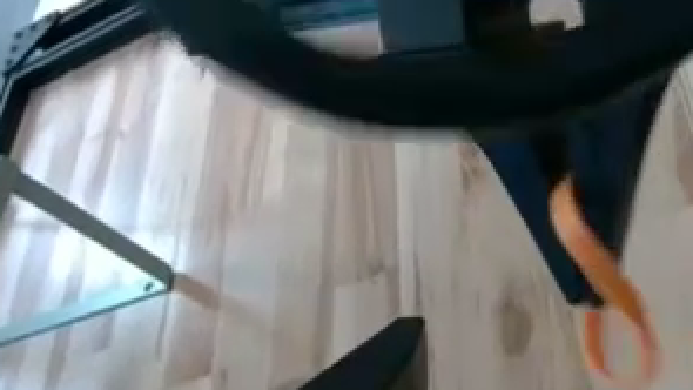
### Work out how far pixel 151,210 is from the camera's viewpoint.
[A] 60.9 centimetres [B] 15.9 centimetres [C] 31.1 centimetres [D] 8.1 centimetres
[A]

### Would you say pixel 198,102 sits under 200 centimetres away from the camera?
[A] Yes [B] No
[A]

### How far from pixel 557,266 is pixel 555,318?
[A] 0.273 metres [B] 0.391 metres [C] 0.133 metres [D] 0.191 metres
[D]

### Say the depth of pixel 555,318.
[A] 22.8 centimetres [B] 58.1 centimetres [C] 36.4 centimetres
[C]

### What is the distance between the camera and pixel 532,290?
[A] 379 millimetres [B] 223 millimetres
[A]

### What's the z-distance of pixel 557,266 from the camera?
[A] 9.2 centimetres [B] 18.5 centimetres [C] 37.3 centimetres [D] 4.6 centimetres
[B]

